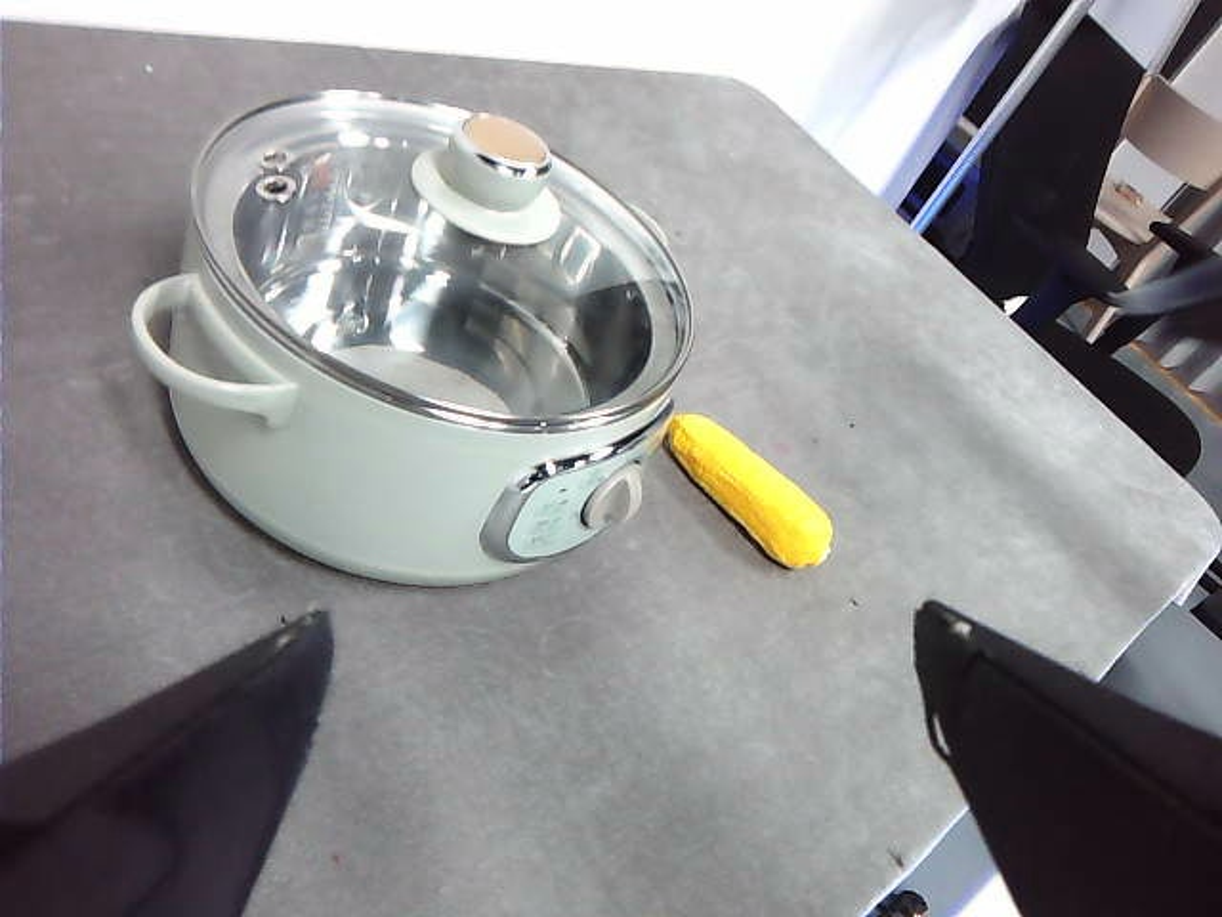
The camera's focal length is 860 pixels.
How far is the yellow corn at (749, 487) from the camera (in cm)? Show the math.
Actual size ≈ 4.0 cm
Opposite edges: (726, 510), (770, 467)
Size in the image = sqrt((770 - 726)^2 + (510 - 467)^2) = 62 px
Distance from the camera = focal length * actual size / size in the image = 860 * 4.0 / 62 = 55.5 cm
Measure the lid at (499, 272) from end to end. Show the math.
Actual size ≈ 24.0 cm
Opposite edges: (195, 214), (688, 309)
Size in the image = sqrt((688 - 195)^2 + (309 - 214)^2) = 502 px
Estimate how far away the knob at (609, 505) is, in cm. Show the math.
Actual size ≈ 3.5 cm
Opposite edges: (589, 526), (641, 475)
Size in the image = sqrt((641 - 589)^2 + (526 - 475)^2) = 73 px
Distance from the camera = focal length * actual size / size in the image = 860 * 3.5 / 73 = 41.2 cm
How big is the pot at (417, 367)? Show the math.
Actual size ≈ 21.6 cm
Opposite edges: (185, 266), (664, 422)
Size in the image = sqrt((664 - 185)^2 + (422 - 266)^2) = 504 px
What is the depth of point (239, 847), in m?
0.105
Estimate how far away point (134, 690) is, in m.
0.362
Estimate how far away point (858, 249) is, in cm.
92.9
